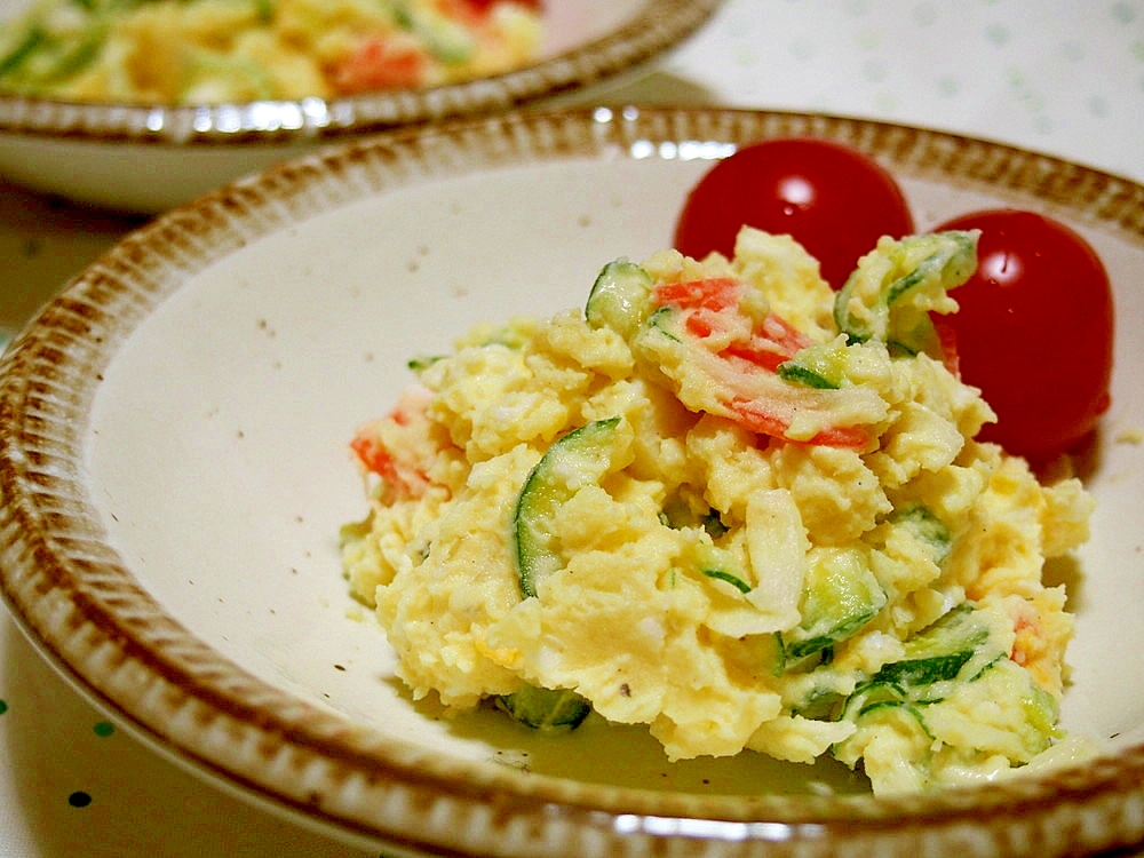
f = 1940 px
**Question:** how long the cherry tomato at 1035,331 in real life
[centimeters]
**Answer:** 3.1 centimetres

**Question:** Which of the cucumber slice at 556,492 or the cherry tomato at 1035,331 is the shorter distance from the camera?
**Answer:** the cucumber slice

